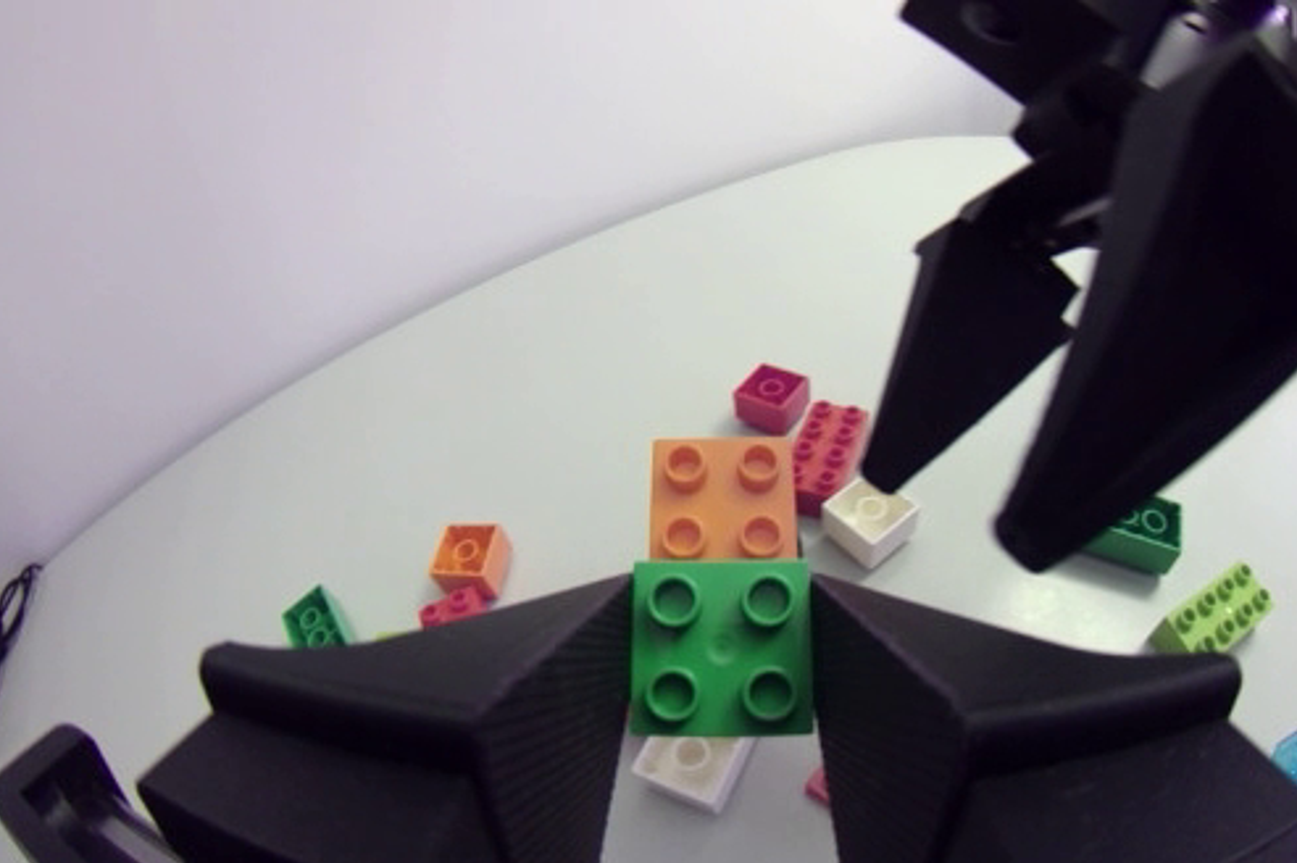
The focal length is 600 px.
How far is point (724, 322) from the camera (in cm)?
42.3
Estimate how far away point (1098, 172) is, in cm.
10.8
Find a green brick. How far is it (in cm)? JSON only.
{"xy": [722, 645], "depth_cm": 9.9}
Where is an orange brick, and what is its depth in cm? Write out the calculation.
Location: (719, 501)
Edge pixels: (651, 497), (793, 497)
Span in the image = 793 - 651 = 142 px
True span ≈ 3.1 cm
Depth = focal length * true span / span in the image = 600 * 3.1 / 142 = 13.1 cm
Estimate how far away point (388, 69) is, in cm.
39.8
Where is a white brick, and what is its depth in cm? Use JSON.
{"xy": [685, 766], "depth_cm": 18.3}
